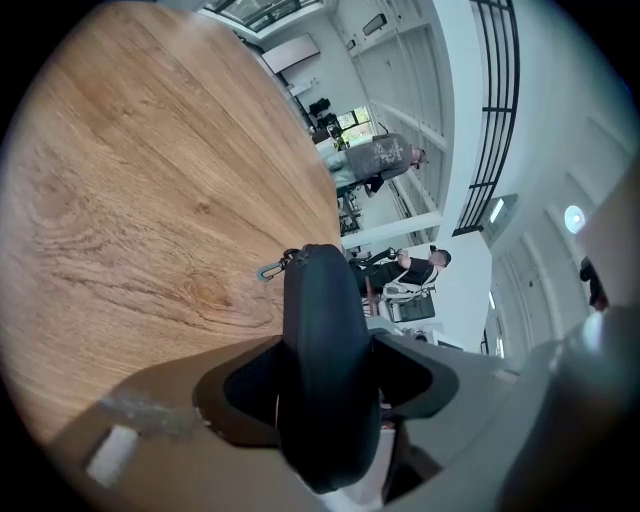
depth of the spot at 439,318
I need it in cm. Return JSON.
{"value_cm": 239.0}
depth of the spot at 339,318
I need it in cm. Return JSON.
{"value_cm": 9.7}
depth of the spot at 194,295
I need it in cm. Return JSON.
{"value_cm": 11.8}
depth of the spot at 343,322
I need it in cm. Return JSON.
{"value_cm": 9.7}
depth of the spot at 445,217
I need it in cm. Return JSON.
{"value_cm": 249.5}
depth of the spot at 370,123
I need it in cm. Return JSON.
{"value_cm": 349.9}
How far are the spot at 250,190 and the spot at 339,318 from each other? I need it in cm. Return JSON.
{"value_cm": 23.7}
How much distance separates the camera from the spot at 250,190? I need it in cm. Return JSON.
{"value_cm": 22.1}
